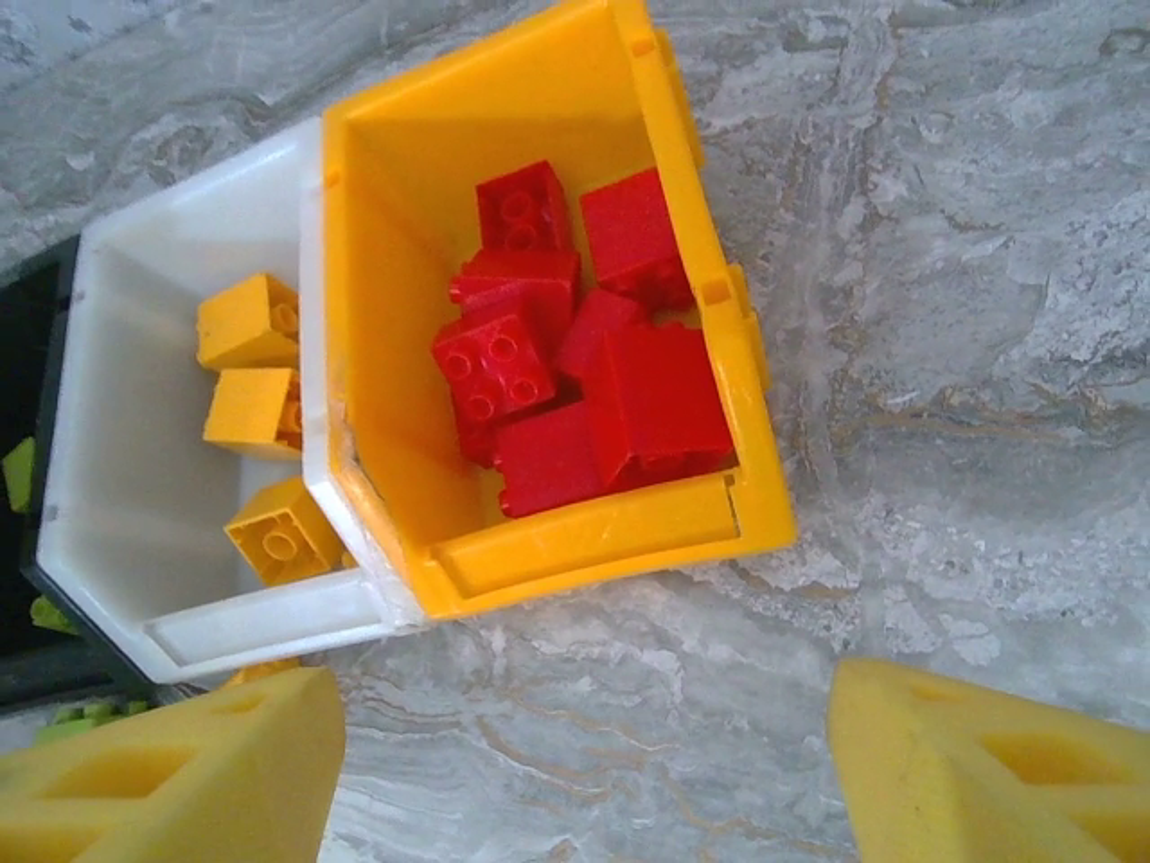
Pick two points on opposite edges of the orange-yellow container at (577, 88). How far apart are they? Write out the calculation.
Real size ≈ 18.1 cm
Edges: (469, 46), (584, 582)
Size in the image = √((584 − 469)² + (582 − 46)²) = 548 px
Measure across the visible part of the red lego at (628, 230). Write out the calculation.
Real size ≈ 4.6 cm
Edges: (615, 183), (650, 309)
Size in the image = √((650 − 615)² + (309 − 183)²) = 131 px
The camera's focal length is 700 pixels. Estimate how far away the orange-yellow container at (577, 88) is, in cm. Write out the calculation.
Depth = focal length × real size ÷ size in the image = 700 × 18.1 ÷ 548 = 23.1 cm
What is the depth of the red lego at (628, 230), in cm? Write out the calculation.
Depth = focal length × real size ÷ size in the image = 700 × 4.6 ÷ 131 = 24.6 cm
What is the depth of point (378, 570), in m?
0.219
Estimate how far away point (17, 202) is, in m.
0.468
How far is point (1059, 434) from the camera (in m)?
0.208
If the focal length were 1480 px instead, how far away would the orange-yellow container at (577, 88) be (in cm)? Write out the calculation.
Depth = focal length × real size ÷ size in the image = 1480 × 18.1 ÷ 548 = 48.9 cm
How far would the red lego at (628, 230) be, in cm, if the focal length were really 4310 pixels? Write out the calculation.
Depth = focal length × real size ÷ size in the image = 4310 × 4.6 ÷ 131 = 151.3 cm
